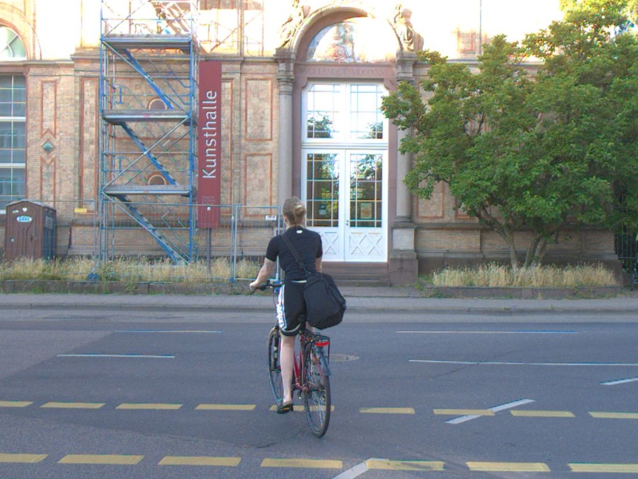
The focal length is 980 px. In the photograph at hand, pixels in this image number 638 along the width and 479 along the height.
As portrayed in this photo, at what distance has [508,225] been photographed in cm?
2621

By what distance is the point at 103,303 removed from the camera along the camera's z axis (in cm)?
2285

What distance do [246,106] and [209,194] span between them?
439 cm

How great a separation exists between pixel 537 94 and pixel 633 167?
10.8 ft

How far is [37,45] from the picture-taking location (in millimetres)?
30798

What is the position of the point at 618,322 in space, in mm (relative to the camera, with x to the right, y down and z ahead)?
(5813, 1520, 18822)

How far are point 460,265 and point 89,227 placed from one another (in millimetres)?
11167

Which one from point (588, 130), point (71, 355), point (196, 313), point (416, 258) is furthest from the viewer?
point (416, 258)

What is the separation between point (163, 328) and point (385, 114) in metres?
14.7

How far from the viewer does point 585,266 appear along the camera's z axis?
26160 millimetres

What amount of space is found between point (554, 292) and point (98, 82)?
14698mm

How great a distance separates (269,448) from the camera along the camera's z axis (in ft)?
23.6

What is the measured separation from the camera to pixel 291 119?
29292 mm

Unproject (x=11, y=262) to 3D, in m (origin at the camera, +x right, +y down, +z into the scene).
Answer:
(-8.96, 0.65, 29.13)

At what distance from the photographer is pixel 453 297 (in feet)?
82.2

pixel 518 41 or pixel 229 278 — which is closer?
pixel 229 278

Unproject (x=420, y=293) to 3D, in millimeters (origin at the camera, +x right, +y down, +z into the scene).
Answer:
(2653, 1336, 25472)

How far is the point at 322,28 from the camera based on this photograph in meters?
29.7

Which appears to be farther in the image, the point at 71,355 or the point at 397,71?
the point at 397,71

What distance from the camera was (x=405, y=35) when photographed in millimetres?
28981

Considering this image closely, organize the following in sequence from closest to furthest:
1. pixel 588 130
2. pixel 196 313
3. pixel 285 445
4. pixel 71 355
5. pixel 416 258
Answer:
pixel 285 445
pixel 71 355
pixel 196 313
pixel 588 130
pixel 416 258

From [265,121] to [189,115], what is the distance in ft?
9.67
